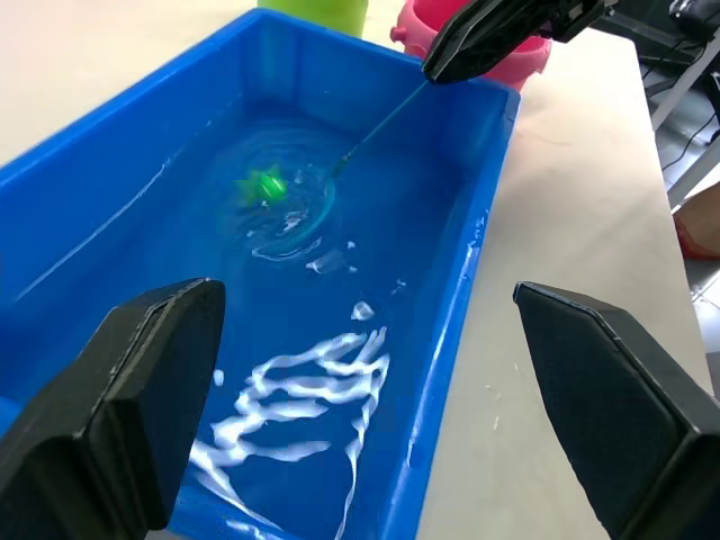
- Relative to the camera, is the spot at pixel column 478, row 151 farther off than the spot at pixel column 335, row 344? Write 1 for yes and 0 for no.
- 1
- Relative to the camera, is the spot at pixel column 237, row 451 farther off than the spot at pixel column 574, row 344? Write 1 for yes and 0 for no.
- 1
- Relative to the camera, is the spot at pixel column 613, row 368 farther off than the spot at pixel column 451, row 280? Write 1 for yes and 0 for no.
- 0
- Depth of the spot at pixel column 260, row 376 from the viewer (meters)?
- 0.196 meters
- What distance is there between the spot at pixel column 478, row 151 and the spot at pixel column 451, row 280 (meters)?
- 0.150 meters
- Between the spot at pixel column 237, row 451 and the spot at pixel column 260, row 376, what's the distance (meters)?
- 0.033 meters
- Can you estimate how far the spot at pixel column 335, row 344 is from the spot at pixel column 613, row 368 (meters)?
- 0.154 meters
